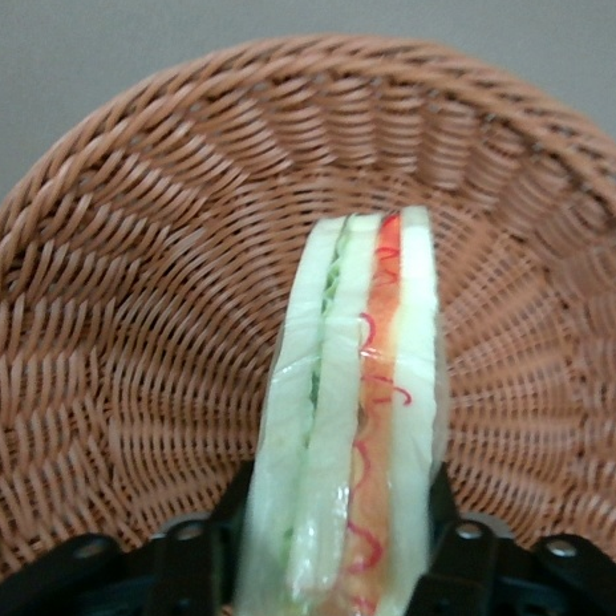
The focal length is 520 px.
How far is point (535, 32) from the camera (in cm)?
23.3
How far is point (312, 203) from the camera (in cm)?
22.4
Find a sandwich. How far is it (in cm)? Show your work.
Location: (355, 408)
Edges: (263, 410), (445, 434)
Size in pixels = sqrt((445 - 263)^2 + (434 - 410)^2) = 184 px
Physical size: about 5.3 cm
Distance from the camera = focal length * physical size / size in pixels = 520 * 5.3 / 184 = 15.0 cm
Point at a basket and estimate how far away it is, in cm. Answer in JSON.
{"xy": [116, 353], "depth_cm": 22.9}
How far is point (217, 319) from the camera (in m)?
0.229
